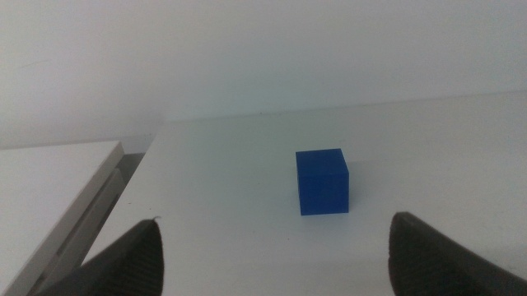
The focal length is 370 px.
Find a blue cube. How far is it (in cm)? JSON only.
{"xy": [322, 181], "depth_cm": 37.3}
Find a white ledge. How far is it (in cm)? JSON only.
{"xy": [58, 181], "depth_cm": 52.1}
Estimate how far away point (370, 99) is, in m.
0.621
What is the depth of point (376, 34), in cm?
56.8
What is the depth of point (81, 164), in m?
0.555
